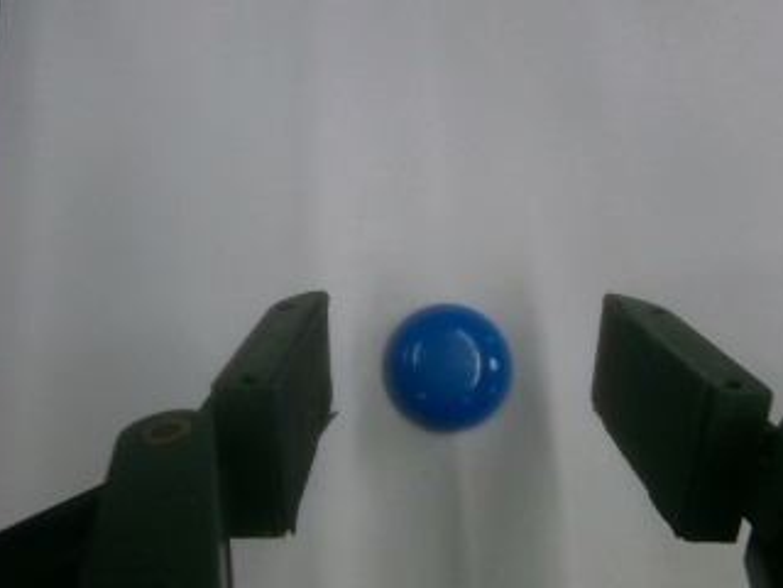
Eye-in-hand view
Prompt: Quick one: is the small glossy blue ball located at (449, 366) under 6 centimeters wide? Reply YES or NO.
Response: YES.

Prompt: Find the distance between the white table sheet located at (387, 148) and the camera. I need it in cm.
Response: 13.5

